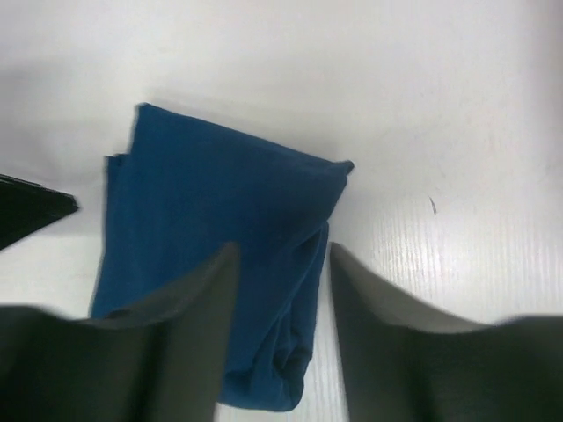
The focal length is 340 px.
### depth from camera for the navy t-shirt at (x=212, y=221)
around 0.278 m

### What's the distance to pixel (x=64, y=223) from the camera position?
around 0.324 m

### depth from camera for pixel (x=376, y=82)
around 0.282 m

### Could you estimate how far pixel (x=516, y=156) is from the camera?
around 0.265 m

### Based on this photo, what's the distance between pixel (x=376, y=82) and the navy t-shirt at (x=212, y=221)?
around 0.177 m

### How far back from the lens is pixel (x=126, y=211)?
around 0.296 m

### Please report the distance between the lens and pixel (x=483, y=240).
around 0.267 m

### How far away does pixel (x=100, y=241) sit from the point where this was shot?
around 0.317 m

